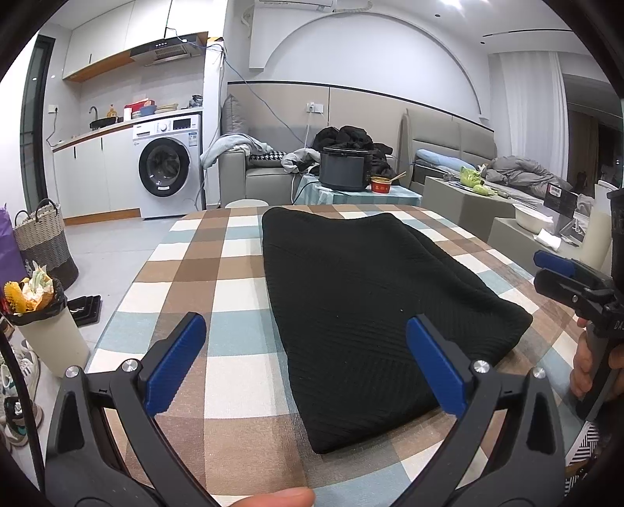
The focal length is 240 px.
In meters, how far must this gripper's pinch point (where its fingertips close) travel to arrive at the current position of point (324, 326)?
0.13

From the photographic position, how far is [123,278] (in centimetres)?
117.1

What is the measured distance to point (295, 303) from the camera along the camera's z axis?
28.6 centimetres

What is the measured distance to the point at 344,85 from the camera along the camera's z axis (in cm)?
227.8

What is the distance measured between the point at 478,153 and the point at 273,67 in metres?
2.98

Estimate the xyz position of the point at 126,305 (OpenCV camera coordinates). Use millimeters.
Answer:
(-254, 83, 267)

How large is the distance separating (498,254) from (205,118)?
2255mm

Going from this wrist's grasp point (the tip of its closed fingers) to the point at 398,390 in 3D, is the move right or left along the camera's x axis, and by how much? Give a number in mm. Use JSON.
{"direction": "right", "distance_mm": 82}

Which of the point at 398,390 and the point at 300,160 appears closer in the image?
the point at 398,390

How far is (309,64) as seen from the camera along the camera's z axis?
6.949ft

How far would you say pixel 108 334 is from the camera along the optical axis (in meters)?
0.21

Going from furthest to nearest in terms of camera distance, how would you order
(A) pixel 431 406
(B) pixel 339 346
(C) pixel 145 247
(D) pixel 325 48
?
(D) pixel 325 48
(C) pixel 145 247
(B) pixel 339 346
(A) pixel 431 406

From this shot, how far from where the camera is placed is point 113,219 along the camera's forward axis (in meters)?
1.92

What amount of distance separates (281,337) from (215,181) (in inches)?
81.17

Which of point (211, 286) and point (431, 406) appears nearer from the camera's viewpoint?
point (431, 406)

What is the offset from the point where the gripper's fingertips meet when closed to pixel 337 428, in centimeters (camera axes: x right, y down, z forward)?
(2.4, 10.0, 1.1)

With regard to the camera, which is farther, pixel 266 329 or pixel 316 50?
pixel 316 50

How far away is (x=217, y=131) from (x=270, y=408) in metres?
2.22

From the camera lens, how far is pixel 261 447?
0.459ft

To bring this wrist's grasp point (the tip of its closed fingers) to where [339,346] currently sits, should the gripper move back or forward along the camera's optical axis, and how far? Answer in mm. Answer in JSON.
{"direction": "forward", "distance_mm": 94}

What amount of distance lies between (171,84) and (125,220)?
1.49 meters

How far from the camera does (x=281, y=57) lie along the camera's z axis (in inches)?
79.97

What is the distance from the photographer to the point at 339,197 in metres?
1.37

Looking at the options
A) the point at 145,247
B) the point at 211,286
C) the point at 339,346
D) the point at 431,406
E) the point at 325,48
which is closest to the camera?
the point at 431,406

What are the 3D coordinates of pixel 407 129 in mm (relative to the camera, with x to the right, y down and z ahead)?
(1199, -1383, 2414)

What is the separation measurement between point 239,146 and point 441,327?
6.477 ft

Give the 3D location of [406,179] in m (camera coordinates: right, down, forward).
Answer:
(1.179, -0.787, 2.563)
